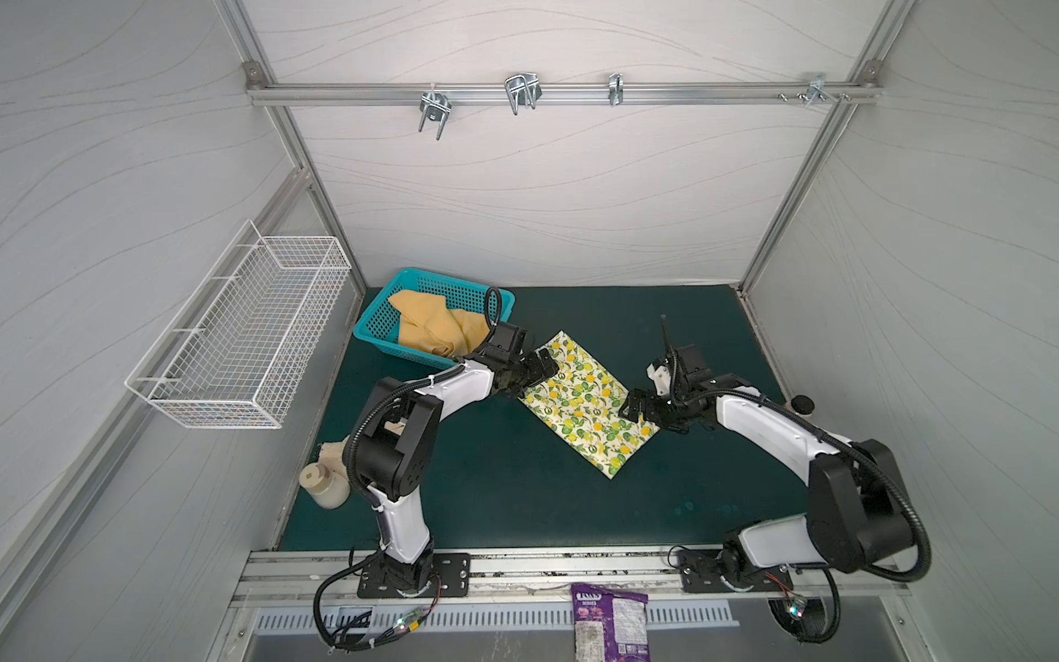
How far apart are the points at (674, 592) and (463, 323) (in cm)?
76.4
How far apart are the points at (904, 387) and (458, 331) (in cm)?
95.3
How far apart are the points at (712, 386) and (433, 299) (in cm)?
78.1
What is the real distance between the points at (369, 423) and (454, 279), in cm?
71.1
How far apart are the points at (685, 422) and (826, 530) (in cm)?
30.7
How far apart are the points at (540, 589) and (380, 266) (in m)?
0.930
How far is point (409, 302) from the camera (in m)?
1.126
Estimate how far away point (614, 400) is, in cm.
98.7
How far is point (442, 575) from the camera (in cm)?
74.4
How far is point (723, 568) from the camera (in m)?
0.739
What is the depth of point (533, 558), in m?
0.780
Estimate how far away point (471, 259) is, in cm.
116.6
